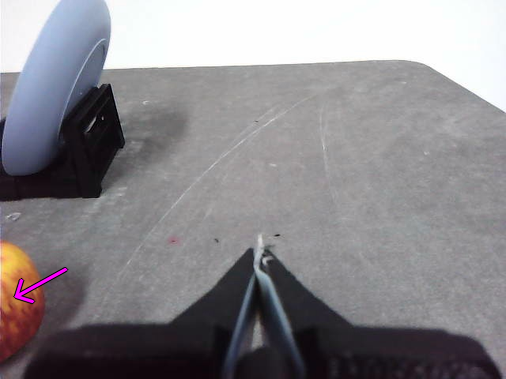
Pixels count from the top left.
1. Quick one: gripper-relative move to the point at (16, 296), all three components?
13.8cm left; 5.9cm down; 5.2cm forward
